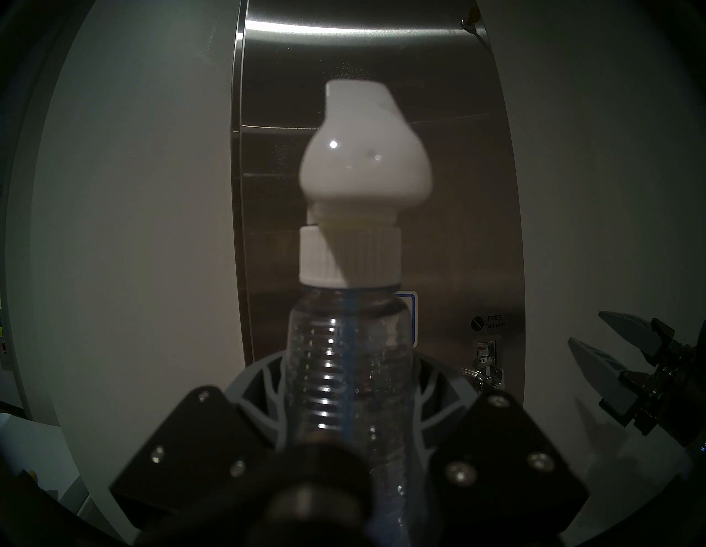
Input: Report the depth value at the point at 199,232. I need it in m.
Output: ~0.246 meters
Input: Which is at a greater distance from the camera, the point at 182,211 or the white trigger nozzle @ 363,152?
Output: the point at 182,211
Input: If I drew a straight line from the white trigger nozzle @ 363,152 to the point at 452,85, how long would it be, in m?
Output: ~0.285 meters
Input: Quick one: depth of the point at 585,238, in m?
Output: ~0.334 meters
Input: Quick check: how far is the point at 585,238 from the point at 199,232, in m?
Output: ~0.484 meters
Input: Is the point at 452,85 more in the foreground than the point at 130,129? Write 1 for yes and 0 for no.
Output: 0
